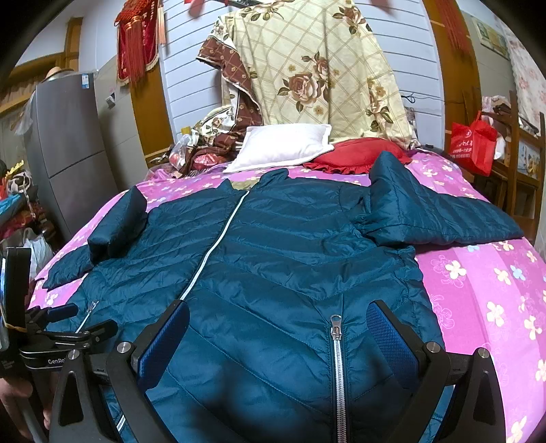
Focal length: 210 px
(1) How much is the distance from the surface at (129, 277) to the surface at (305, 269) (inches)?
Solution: 10.8 in
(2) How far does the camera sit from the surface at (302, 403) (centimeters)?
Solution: 12.4 cm
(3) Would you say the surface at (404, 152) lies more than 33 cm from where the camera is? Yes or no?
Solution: yes
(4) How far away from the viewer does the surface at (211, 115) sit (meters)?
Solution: 0.976 m
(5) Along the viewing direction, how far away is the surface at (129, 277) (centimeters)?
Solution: 28.1 cm
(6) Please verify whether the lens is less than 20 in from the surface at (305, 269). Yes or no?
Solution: yes
